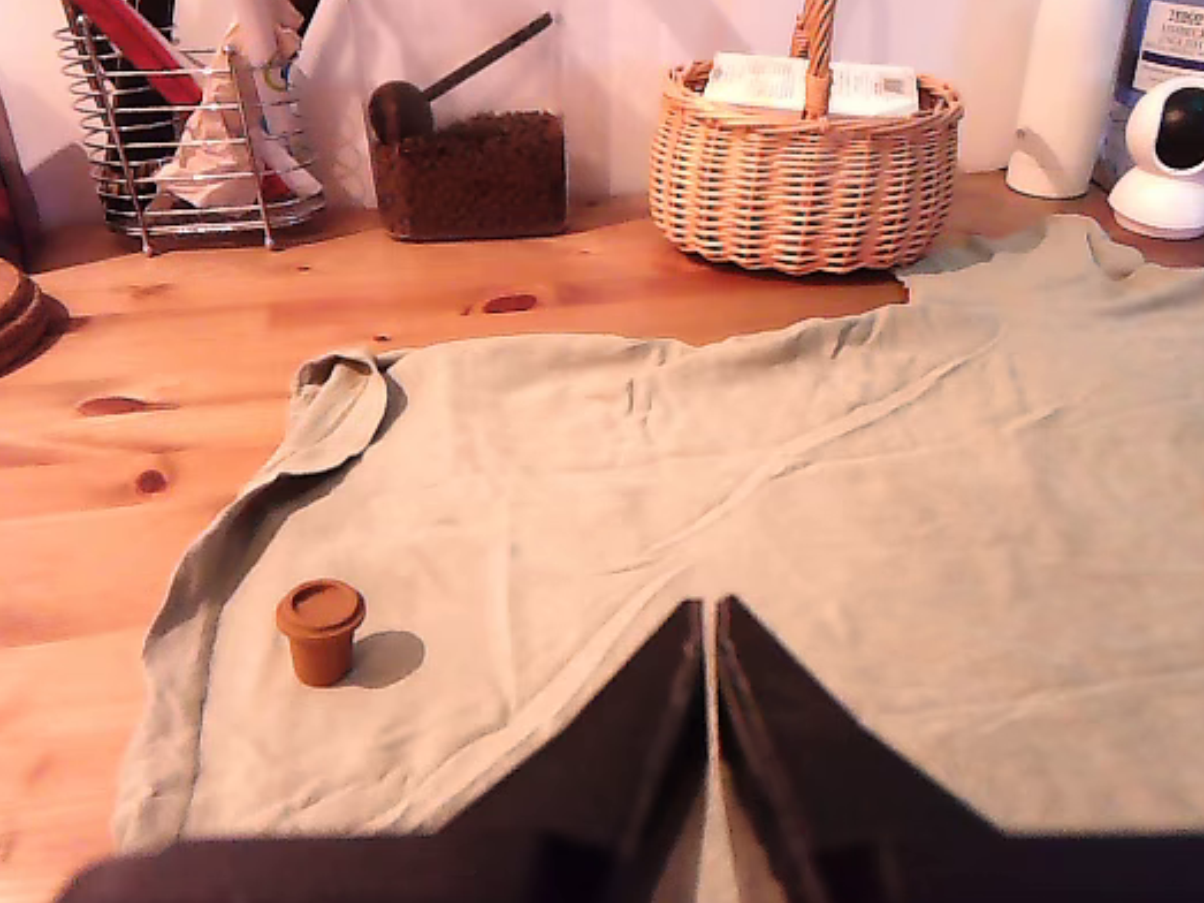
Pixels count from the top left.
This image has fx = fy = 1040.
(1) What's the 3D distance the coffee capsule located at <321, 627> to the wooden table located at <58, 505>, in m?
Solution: around 0.194 m
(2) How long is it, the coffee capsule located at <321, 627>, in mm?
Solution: around 39 mm
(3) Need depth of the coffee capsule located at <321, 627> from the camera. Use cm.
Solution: around 37.2 cm
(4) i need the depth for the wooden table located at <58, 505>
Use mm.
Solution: around 482 mm
